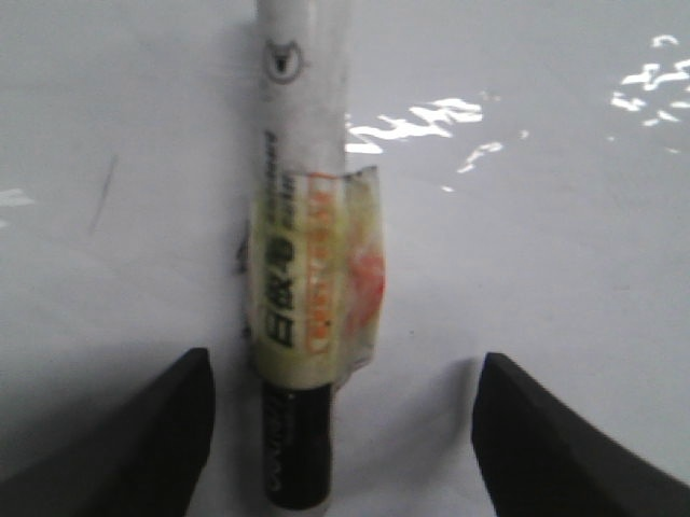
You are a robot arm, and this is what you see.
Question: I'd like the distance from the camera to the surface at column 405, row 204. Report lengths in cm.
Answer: ~11.6 cm

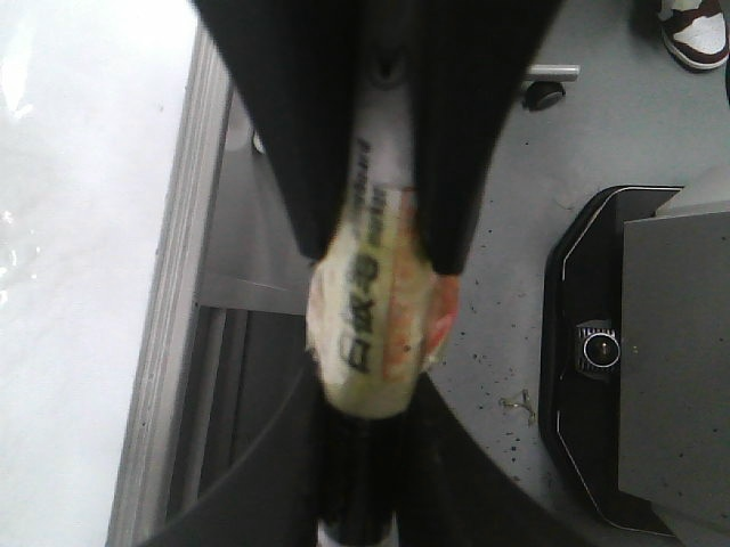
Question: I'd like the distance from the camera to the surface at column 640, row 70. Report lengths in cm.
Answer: ~103.2 cm

